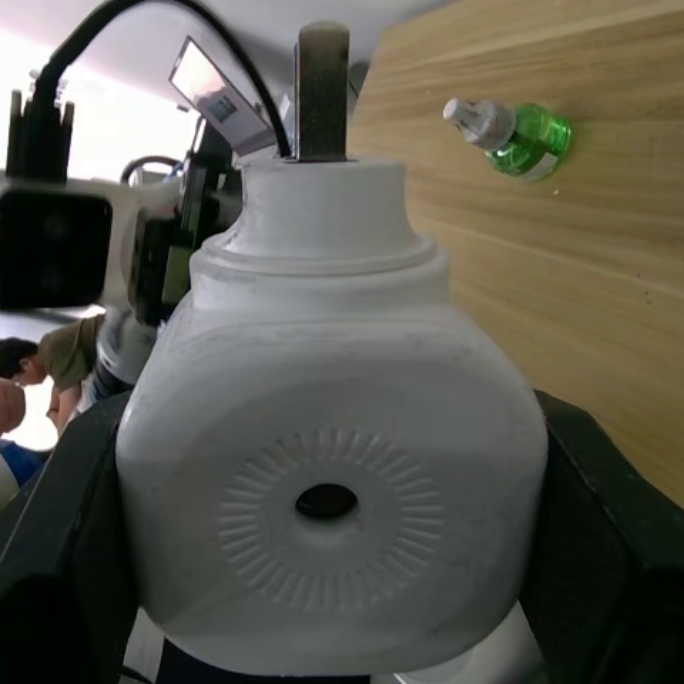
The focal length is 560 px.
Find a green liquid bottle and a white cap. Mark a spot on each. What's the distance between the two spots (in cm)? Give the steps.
Green liquid bottle: pixel (526, 138), depth ≈ 33.1 cm
White cap: pixel (485, 121), depth ≈ 32.6 cm
Difference in the image plane ≈ 2.8 cm
Depth difference = 33.1 - 32.6 = 0.5 cm
Distance = √(difference in the image plane² + depth difference²) = √(2.8² + 0.5²) = 2.8 cm
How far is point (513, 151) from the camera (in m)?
0.34
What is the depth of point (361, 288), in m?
0.07
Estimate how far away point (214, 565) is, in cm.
7.6
